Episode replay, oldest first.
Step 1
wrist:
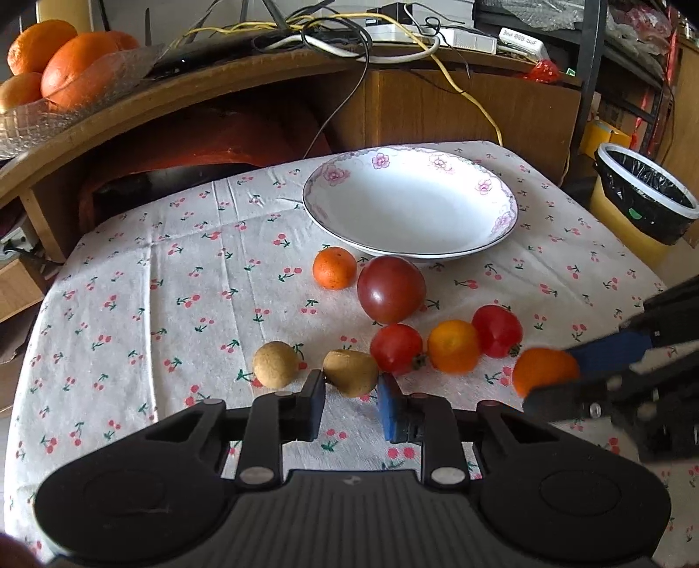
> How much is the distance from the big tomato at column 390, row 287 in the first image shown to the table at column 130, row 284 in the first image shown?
The distance is about 21.4 centimeters.
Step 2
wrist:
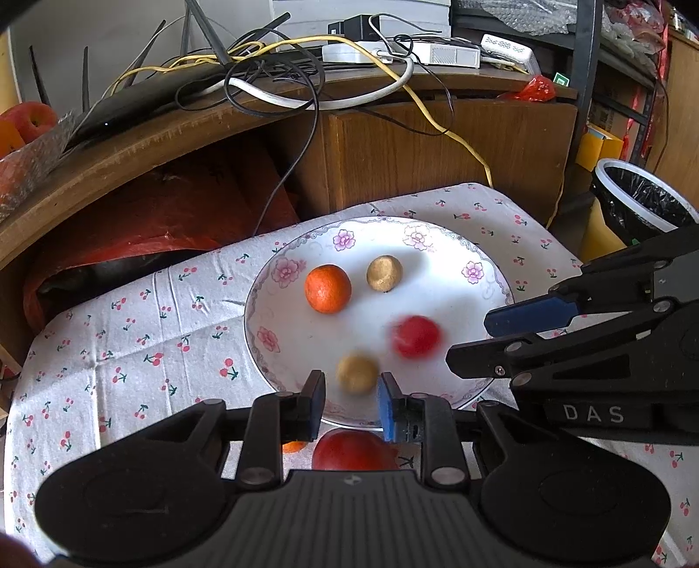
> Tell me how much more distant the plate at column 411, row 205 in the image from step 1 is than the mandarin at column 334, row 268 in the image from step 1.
I'd say 7.4 centimeters.
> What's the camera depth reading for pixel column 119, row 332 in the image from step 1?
I'd say 19.5 centimeters.
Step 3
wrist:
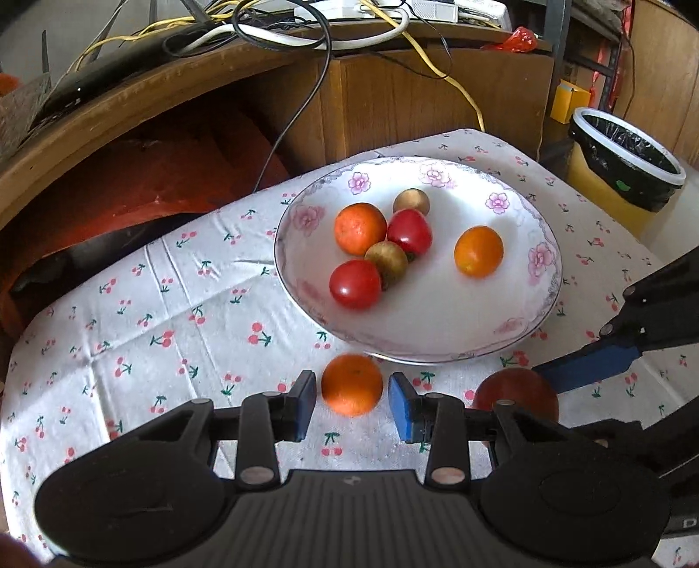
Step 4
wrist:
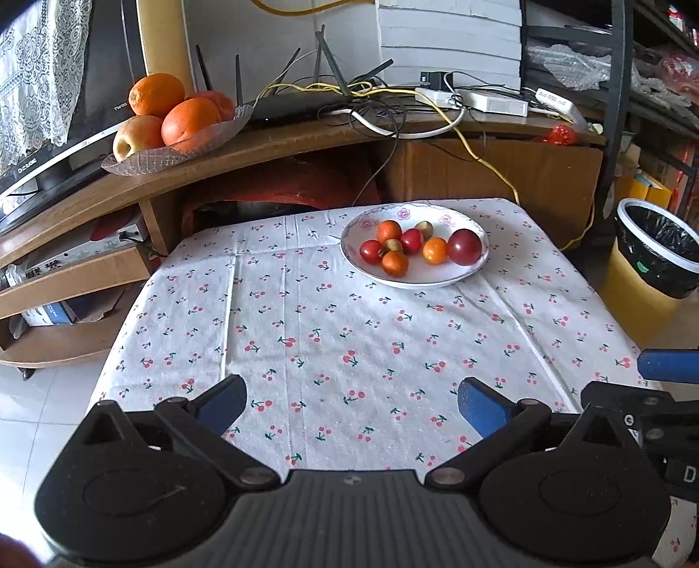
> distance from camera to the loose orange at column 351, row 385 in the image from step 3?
It's 14.7 centimeters away.
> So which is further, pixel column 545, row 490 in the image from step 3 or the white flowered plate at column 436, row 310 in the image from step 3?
The white flowered plate at column 436, row 310 in the image from step 3, by depth.
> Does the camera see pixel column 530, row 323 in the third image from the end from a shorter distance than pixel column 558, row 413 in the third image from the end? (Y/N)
N
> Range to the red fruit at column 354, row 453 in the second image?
Roughly 14.3 centimeters from the viewpoint.
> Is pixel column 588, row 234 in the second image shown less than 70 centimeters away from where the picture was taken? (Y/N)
Y
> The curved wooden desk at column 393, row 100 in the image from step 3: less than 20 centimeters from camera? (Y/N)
N
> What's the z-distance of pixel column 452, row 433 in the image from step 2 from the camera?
8.0 centimeters from the camera.
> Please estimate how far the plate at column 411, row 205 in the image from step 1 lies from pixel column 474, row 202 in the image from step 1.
Somewhere around 6.1 centimeters.
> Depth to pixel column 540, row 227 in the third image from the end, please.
30.2 centimeters from the camera.
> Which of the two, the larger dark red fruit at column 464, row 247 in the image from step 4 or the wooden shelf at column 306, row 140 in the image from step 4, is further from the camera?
It's the wooden shelf.
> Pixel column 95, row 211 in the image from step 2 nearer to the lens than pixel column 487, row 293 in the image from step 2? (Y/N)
N
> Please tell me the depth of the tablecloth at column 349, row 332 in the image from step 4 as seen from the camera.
Looks like 32.5 centimeters.
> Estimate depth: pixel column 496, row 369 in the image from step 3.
Somewhere near 16.8 centimeters.
